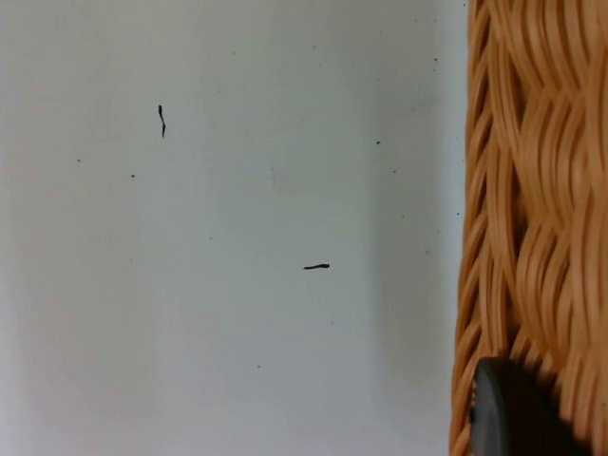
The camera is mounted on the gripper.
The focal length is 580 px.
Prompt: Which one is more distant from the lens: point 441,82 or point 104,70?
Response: point 441,82

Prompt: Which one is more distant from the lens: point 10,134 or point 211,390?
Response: point 211,390

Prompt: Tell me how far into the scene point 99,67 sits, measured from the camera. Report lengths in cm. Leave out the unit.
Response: 24.5

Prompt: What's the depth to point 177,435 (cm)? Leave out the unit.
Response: 27.3

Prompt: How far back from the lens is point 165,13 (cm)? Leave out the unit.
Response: 25.4

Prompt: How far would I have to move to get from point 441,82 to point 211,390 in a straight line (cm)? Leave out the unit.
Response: 20.2

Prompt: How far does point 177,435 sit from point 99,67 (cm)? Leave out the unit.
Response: 16.7

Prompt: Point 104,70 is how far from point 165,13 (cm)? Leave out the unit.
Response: 3.7

